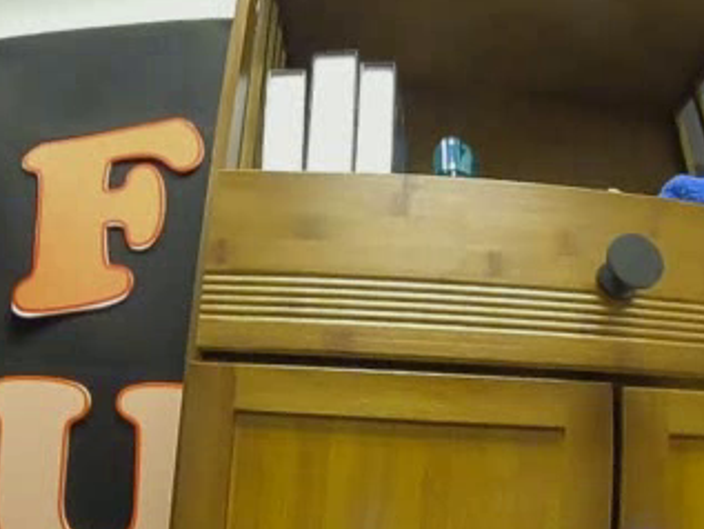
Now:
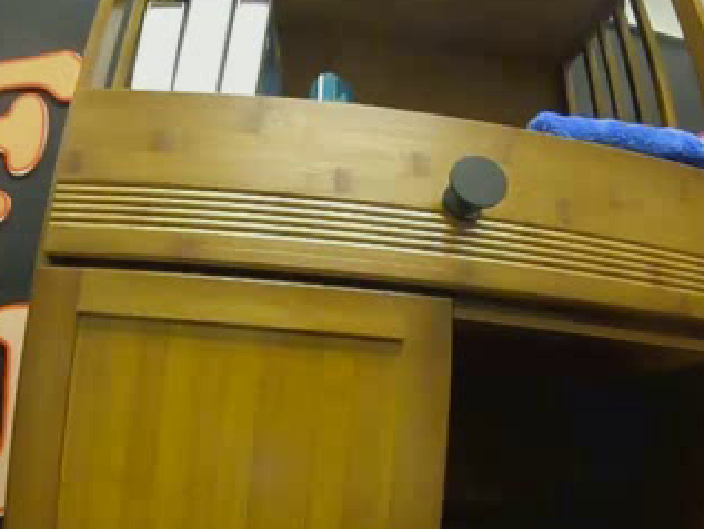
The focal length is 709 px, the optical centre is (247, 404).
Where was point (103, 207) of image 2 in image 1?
[253, 299]
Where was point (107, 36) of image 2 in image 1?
[235, 111]
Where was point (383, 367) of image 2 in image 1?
[545, 456]
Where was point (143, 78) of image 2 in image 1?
[273, 156]
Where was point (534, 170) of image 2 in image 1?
[681, 241]
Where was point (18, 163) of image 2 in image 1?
[138, 238]
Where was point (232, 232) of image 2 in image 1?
[385, 322]
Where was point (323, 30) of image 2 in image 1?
[436, 90]
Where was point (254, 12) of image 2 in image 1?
[379, 80]
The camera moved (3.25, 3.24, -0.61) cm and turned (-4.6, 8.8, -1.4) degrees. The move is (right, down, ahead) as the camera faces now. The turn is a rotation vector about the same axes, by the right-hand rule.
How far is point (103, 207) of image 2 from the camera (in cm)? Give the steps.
Same point in image 1: (253, 299)
Lens distortion: too large to triangulate
Depth by eye: about 44.6 cm
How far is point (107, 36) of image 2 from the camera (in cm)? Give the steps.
Same point in image 1: (235, 111)
Lens distortion: too large to triangulate
Depth by eye: about 50.4 cm
